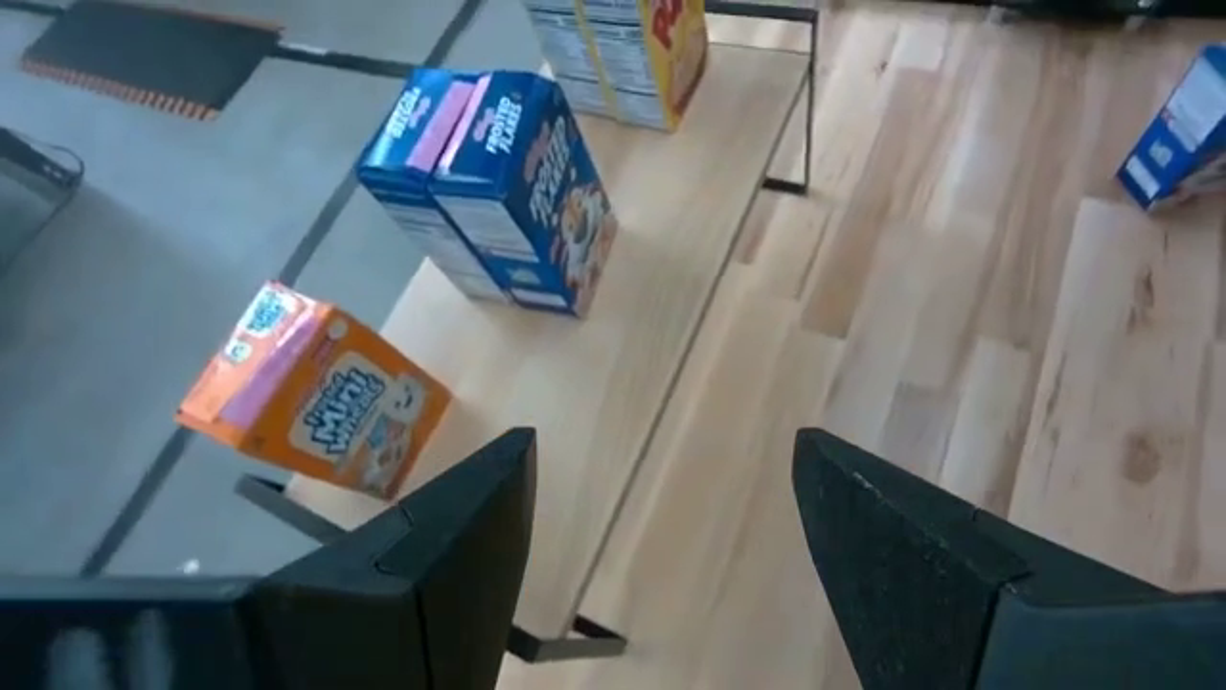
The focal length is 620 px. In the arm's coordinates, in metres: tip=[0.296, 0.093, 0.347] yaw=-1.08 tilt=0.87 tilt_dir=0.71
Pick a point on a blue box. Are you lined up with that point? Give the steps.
Blue box: at (497, 183)
Where the gripper would land if lowered straight down: (770, 623)
Gap right in the image ≈ -0.085 m
Gap up in the image ≈ 0.158 m
Image right, in the arm's axes = (cos(yaw), sin(yaw)) = (cos(-1.08), sin(-1.08)) = (0.471, -0.882)
Image up, in the arm's axes = (-sin(yaw), cos(yaw)) = (0.882, 0.471)
Move = gap right × image right + gap up × image up = -0.085 × (0.471, -0.882) + 0.158 × (0.882, 0.471) = (0.099, 0.149) m
New position = tip + move = (0.296, 0.093) + (0.099, 0.149) = (0.395, 0.242) m
Length of the move = √(0.099² + 0.149²) = 0.179 m
Lined up (within 0.02 m)? 0.179 ≥ 0.02, so no
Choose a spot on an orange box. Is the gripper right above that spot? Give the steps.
Orange box: at (315, 391)
Where the gripper would land if lowered straight down: (770, 623)
Gap right in the image ≈ -0.175 m
Gap up in the image ≈ 0.079 m
Image right, in the arm's axes = (cos(yaw), sin(yaw)) = (cos(-1.08), sin(-1.08)) = (0.471, -0.882)
Image up, in the arm's axes = (-sin(yaw), cos(yaw)) = (0.882, 0.471)
Move = gap right × image right + gap up × image up = -0.175 × (0.471, -0.882) + 0.079 × (0.882, 0.471) = (-0.013, 0.192) m
New position = tip + move = (0.296, 0.093) + (-0.013, 0.192) = (0.283, 0.285) m
Length of the move = √((-0.013)² + 0.192²) = 0.192 m
Lined up (within 0.02 m)? 0.192 ≥ 0.02, so no
